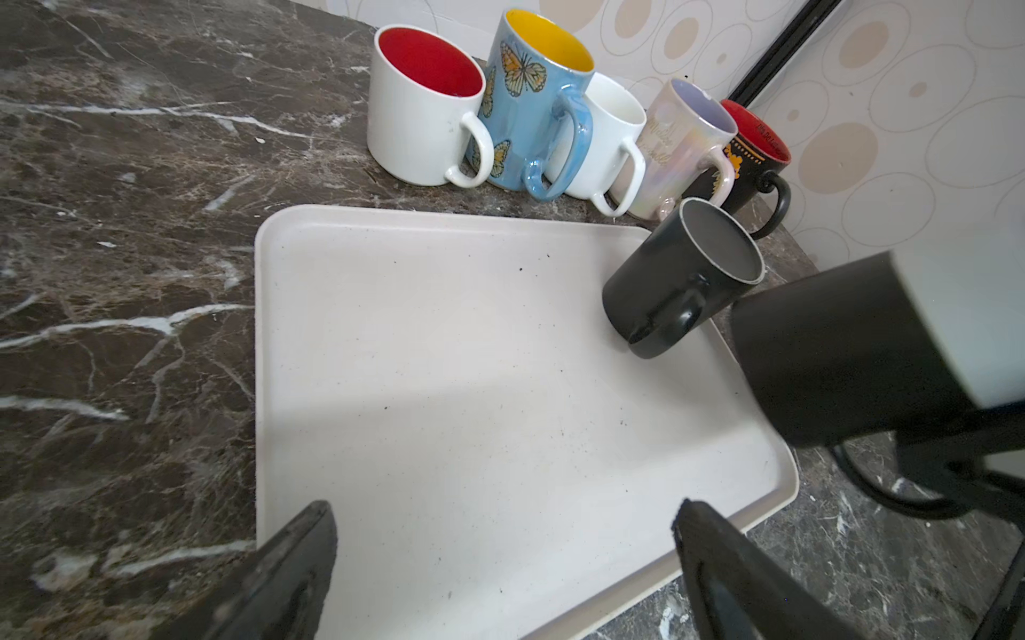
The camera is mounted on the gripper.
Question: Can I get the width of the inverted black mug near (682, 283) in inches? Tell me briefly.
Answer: 2.9 inches wide.

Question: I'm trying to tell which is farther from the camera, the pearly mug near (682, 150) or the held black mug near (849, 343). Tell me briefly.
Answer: The pearly mug lies farther out.

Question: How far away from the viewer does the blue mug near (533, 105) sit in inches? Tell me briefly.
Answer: It's about 11.4 inches away.

